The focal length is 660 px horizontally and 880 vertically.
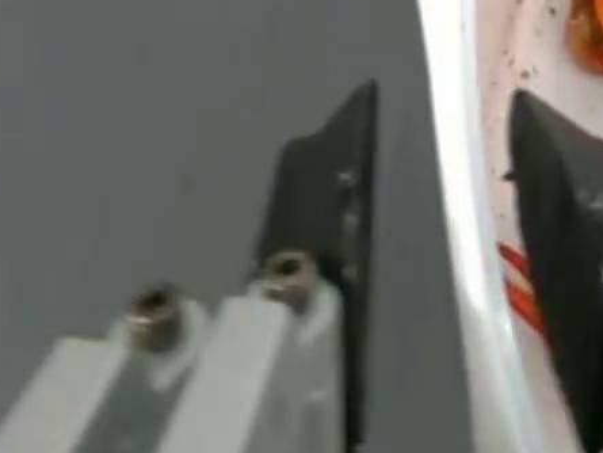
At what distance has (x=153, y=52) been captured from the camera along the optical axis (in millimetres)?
186

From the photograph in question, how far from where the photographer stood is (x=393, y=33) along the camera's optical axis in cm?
18.6

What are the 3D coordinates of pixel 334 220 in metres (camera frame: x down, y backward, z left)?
(-0.001, -0.094, -0.005)

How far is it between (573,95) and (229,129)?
0.301 ft

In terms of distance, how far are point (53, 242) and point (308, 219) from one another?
0.100 meters

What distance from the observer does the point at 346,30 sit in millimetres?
187

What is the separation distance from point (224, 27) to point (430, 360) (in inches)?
3.49

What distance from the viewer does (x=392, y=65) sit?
0.184 meters

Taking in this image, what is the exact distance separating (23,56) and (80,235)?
0.042m

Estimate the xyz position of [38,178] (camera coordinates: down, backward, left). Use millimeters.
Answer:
(-10, -178, 66)

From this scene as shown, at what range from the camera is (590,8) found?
6.06 inches

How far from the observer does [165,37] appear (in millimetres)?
187

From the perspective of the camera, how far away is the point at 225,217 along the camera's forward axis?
0.176m

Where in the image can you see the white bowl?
[500, 58]

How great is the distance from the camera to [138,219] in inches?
6.94
